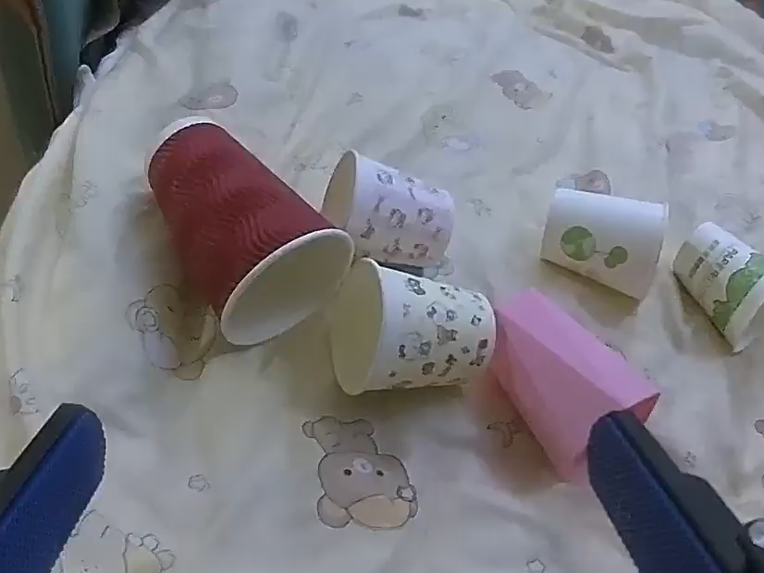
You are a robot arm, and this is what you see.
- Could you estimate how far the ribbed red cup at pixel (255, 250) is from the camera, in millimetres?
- 279mm.
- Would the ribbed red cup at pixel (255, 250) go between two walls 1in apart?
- No.
